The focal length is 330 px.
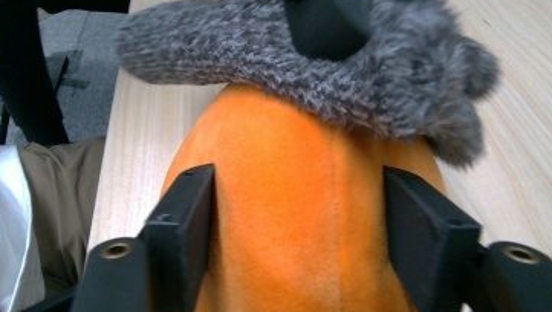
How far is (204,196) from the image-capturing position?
8.0cm

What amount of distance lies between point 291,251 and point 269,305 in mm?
13

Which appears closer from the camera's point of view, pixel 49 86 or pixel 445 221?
pixel 445 221

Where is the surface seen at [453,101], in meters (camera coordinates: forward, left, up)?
(0.091, -0.047, 0.014)

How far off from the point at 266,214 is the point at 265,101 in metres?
0.03

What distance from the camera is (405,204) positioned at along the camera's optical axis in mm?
80

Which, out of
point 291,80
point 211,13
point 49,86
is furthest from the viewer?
point 49,86

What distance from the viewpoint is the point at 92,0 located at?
1173mm

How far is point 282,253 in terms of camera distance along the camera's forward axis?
0.08 meters

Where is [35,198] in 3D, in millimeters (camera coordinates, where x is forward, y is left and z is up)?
(280, 211, -37)

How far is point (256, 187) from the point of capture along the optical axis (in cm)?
8.3

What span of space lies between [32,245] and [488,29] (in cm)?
44.4

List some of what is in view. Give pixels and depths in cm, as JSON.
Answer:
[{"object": "orange plush ball", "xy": [306, 234], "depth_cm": 7.8}]

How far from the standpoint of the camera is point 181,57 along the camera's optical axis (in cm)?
12.6

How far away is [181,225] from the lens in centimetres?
6.5

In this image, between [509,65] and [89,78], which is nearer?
[509,65]

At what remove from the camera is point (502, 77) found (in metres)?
0.28

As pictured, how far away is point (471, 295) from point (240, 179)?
0.06 meters
